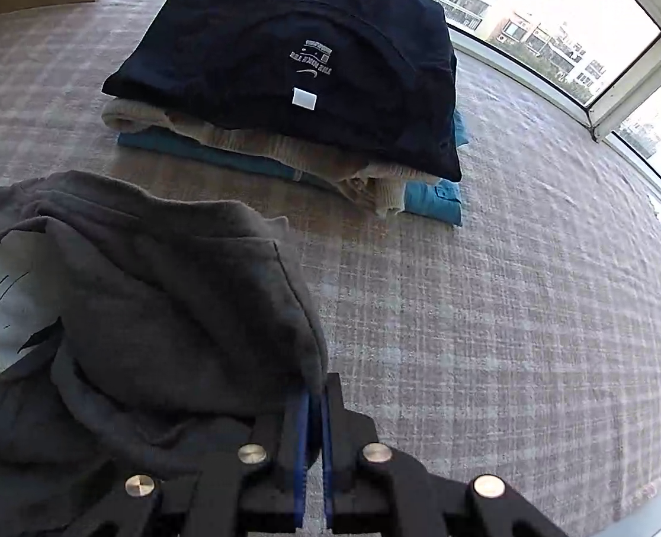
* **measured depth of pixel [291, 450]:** 8 cm
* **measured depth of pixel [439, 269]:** 29 cm
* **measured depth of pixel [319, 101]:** 22 cm
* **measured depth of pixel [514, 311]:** 30 cm
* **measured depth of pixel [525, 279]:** 32 cm
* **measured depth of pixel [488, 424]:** 25 cm
